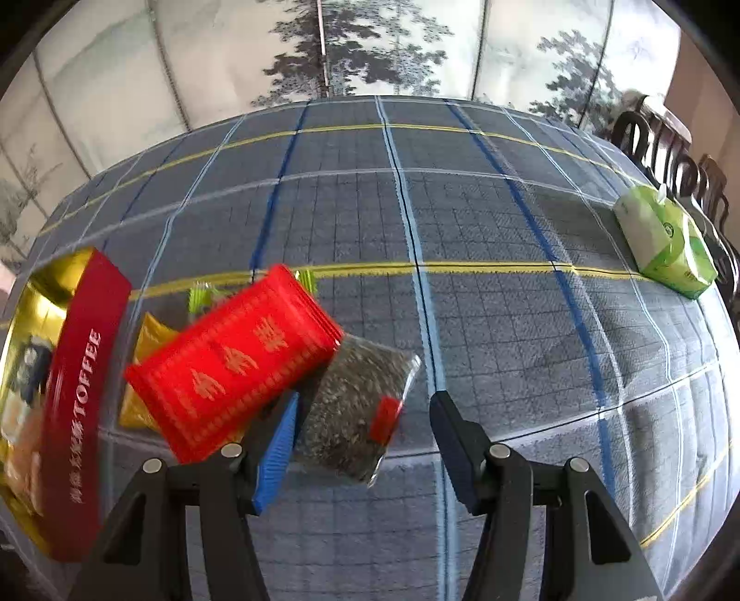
the point at (364, 555) camera range: 0.10 metres
the point at (394, 106) depth estimate: 0.31 metres
the point at (221, 416) distance from viewpoint: 0.11 metres
point-to-point distance the point at (317, 432)–the point at (221, 416): 0.04 metres
